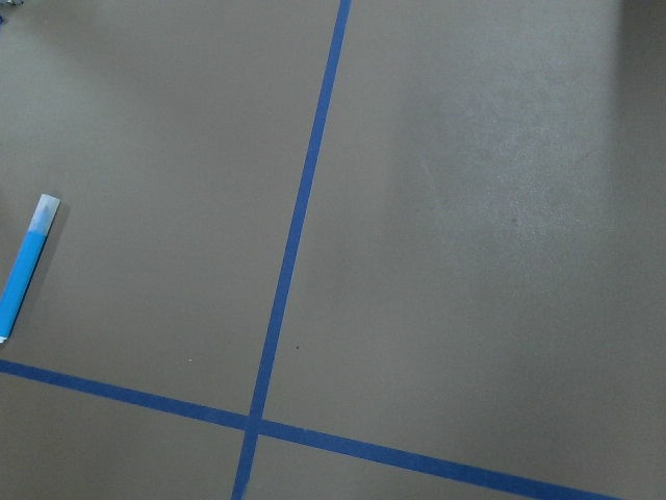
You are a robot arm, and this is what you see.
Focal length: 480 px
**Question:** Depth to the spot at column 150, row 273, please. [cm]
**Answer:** 39.3 cm

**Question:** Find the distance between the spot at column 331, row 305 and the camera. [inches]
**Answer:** 13.6 in

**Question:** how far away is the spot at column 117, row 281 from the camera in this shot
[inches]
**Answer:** 15.7 in

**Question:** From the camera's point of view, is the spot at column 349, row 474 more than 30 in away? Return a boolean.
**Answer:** false

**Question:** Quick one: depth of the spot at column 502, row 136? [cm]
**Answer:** 34.9 cm

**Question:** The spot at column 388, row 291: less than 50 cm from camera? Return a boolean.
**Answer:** true

